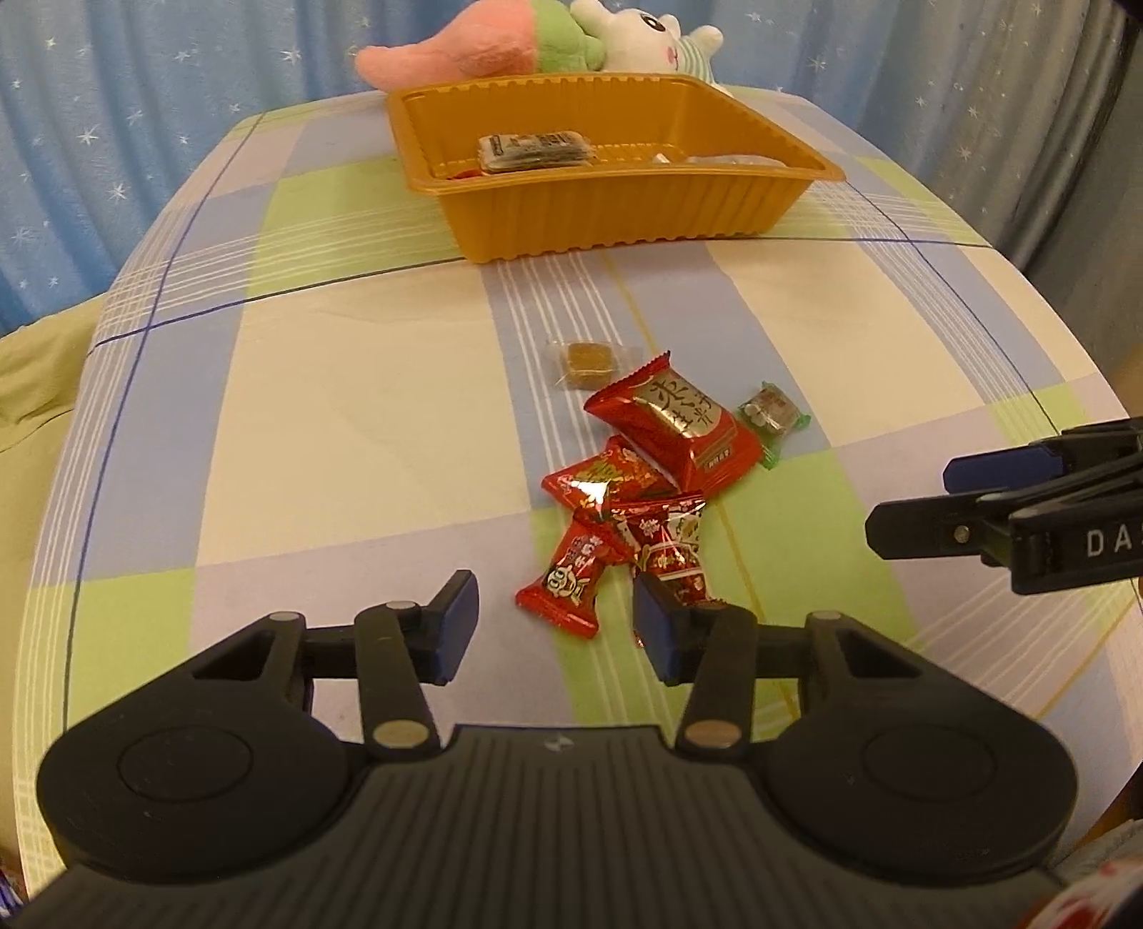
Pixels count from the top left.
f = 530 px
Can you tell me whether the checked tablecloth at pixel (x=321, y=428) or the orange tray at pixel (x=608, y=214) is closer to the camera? The checked tablecloth.
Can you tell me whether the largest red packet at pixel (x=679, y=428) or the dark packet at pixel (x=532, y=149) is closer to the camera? The largest red packet.
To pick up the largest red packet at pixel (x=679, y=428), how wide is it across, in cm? About 3.6 centimeters.
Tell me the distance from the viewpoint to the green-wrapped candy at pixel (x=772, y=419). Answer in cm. About 22.5 centimeters.
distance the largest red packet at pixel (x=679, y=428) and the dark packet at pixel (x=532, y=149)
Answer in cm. About 26.9 centimeters.
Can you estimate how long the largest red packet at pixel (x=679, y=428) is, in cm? About 6.3 centimeters.
